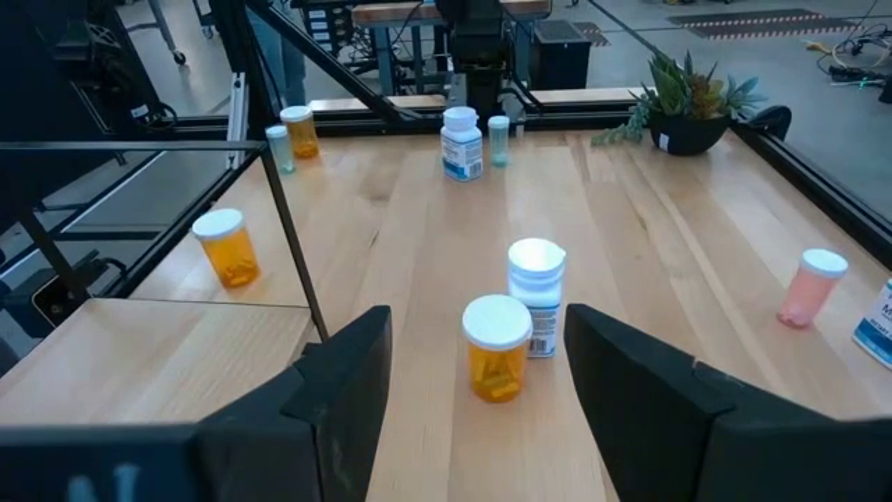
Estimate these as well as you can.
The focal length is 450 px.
If the small pink bottle at (823, 264) should be pushed away from the white cap at (496, 321), do the fingers go on its left or right side in the camera image? -> left
Putting the small pink bottle at (823, 264) and the white cap at (496, 321) in a lunchbox without changing their sideways order in the image, on which side does the small pink bottle at (823, 264) end up: left or right? -> right
